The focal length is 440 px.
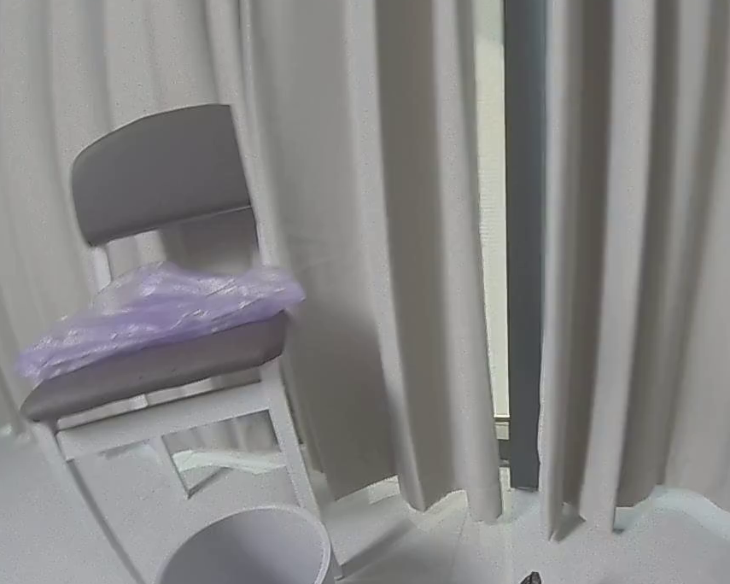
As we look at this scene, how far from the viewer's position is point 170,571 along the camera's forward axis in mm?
492

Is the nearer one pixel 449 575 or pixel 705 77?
pixel 705 77

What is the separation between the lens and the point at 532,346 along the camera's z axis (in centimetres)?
73.6

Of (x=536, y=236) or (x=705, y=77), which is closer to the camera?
(x=705, y=77)

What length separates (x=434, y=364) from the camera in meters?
0.73

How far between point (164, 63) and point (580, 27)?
2.530ft

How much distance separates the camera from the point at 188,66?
0.88 metres

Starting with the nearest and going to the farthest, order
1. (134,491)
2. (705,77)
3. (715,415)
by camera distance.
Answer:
(705,77) < (715,415) < (134,491)

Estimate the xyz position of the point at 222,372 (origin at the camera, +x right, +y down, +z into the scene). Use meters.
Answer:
(-0.181, 0.094, 0.562)

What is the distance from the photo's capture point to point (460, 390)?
658 mm

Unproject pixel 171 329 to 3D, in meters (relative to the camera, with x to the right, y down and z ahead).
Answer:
(-0.268, 0.043, 0.619)

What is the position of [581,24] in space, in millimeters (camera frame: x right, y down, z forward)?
(256, -370, 510)

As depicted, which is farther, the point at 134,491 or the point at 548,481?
the point at 134,491

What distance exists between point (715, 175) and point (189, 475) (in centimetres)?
127.6

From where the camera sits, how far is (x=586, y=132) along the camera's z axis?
0.54 metres

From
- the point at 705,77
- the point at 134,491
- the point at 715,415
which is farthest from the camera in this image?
the point at 134,491

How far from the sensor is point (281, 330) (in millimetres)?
635

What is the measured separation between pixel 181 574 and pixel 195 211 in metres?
0.62

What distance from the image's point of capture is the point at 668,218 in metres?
0.54

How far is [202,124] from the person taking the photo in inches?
33.05

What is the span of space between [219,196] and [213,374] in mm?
422

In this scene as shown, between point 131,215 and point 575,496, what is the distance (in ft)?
3.21

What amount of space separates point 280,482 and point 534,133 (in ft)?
2.92
